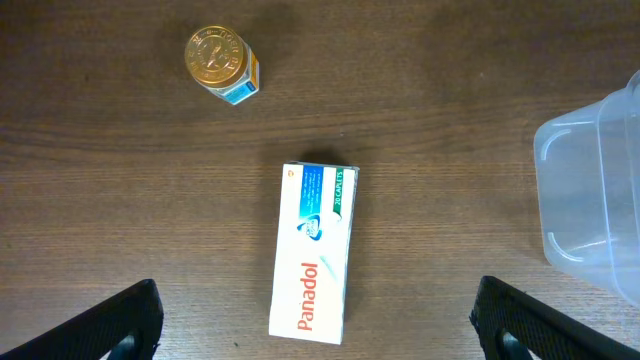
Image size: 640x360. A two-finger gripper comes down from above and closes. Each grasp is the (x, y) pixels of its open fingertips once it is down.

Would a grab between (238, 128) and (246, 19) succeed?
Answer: Yes

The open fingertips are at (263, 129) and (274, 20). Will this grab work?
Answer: No

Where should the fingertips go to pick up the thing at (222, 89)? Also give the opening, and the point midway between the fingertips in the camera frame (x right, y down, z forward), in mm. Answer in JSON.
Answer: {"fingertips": [[198, 100], [262, 43]], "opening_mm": 63, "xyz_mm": [-66, -80, 236]}

